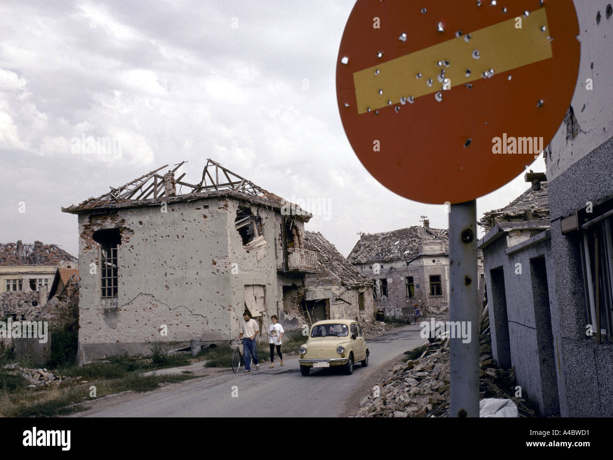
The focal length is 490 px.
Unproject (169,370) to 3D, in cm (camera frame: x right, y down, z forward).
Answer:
(-464, 477, 1653)

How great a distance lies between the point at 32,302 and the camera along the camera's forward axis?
51.0 meters

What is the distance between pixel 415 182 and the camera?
142 cm

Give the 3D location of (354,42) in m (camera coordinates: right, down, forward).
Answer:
(0.15, -0.60, 1.56)

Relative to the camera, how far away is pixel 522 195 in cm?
1128

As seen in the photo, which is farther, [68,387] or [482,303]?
[482,303]

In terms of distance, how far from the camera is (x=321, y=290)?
97.2 ft

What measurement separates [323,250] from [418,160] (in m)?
35.5

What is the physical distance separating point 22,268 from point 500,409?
64427mm

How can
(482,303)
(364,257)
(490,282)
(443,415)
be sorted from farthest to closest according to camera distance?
(364,257)
(482,303)
(490,282)
(443,415)

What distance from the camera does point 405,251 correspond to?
47098mm

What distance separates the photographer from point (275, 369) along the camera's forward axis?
15.6 m

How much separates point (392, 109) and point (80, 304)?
78.9ft

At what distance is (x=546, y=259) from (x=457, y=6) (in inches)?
234

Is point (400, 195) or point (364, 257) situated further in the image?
point (364, 257)

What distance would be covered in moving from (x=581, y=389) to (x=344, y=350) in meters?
9.33

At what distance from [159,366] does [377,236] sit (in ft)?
126

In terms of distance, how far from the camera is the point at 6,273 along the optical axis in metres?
58.3

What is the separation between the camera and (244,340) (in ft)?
51.0

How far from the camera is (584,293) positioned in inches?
195

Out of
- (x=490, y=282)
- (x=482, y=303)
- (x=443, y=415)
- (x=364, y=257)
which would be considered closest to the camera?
(x=443, y=415)

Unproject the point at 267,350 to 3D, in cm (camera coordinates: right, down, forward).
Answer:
(-170, 528, 2137)

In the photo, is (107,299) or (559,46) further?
(107,299)
